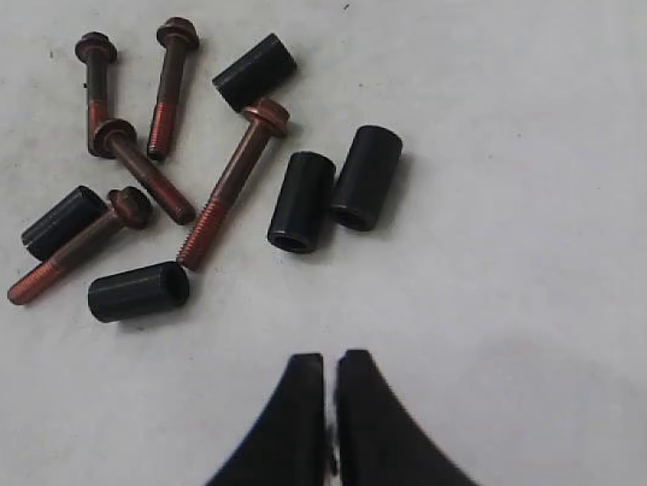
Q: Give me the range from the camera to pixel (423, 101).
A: Roughly 8.0 in from the viewpoint.
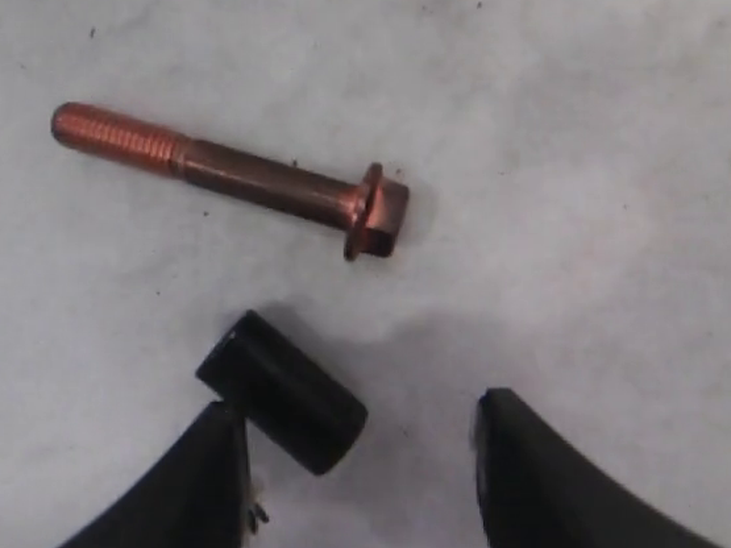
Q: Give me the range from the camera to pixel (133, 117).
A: Roughly 4.7 in from the viewpoint.
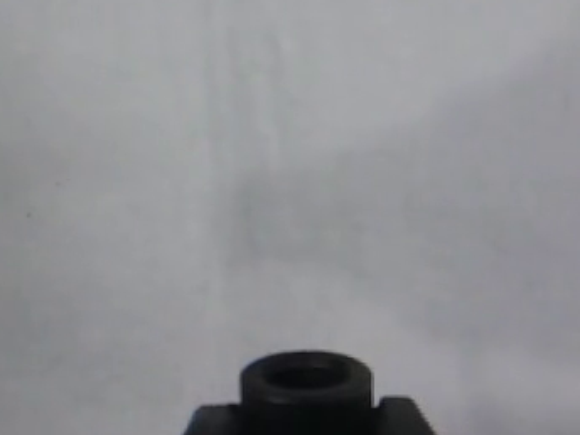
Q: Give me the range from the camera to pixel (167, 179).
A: Roughly 8.0 in from the viewpoint.
